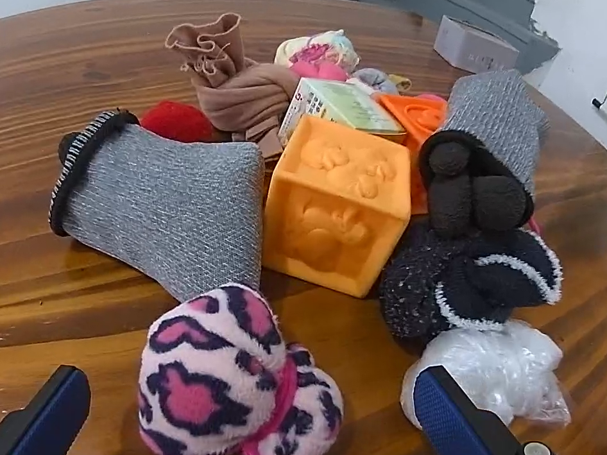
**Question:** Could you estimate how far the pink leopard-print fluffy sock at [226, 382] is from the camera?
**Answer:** It's 100 millimeters away.

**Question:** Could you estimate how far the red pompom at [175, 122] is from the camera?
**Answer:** It's 200 millimeters away.

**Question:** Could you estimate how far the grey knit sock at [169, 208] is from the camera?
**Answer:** It's 147 millimeters away.

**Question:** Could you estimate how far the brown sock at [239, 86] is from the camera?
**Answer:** It's 217 millimeters away.

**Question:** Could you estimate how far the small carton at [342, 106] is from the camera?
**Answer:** It's 186 millimeters away.

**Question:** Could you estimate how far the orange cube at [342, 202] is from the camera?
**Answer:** It's 144 millimeters away.

